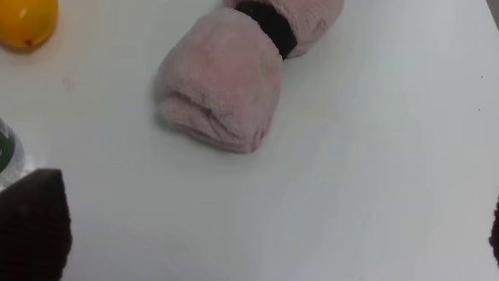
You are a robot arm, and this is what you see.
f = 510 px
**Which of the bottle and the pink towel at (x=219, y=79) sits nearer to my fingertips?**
the pink towel

